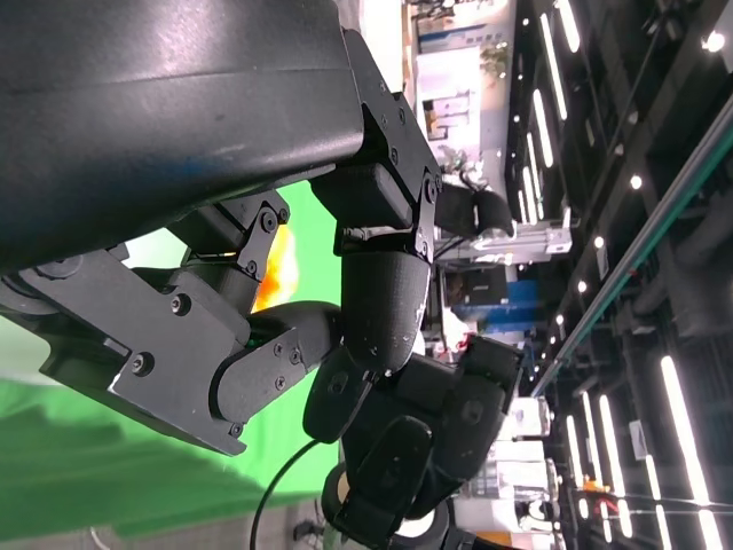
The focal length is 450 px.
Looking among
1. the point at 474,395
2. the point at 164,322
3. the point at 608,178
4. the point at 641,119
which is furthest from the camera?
the point at 608,178

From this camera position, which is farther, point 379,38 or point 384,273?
point 379,38

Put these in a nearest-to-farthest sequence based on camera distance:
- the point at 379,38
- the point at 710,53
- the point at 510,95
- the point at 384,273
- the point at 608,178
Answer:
1. the point at 384,273
2. the point at 379,38
3. the point at 710,53
4. the point at 608,178
5. the point at 510,95

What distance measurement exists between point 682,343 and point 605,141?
86.57 inches

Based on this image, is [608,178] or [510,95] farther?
[510,95]

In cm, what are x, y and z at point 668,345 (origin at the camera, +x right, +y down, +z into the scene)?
(265.4, 63.0, 402.6)

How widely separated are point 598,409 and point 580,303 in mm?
1271

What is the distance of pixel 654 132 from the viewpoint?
143.08 inches

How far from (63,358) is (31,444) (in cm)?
21.9

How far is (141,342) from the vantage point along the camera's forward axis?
0.248ft

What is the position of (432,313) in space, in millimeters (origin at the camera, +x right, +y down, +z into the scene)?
(405, 262, 3154)

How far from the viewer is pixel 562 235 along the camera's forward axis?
2.44m

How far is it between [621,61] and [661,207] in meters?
1.61

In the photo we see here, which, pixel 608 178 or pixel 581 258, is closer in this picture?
pixel 608 178

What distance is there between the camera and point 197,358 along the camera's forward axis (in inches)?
3.41

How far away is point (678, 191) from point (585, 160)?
2.19 metres

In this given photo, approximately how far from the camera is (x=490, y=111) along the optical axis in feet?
17.82

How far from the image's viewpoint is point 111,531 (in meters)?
0.28

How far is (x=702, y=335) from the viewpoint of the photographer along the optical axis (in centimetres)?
352.1

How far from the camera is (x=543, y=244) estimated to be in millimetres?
2462

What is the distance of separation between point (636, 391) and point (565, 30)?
389.5 centimetres

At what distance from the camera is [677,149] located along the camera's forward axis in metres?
3.70

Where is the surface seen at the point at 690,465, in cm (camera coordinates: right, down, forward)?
(262.1, 157.7, 369.2)
